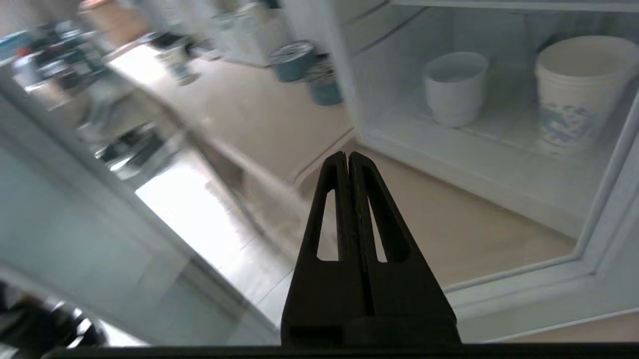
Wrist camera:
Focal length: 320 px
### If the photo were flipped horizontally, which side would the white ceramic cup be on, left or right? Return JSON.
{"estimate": "left"}

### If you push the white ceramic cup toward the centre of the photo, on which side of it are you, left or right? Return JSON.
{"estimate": "right"}

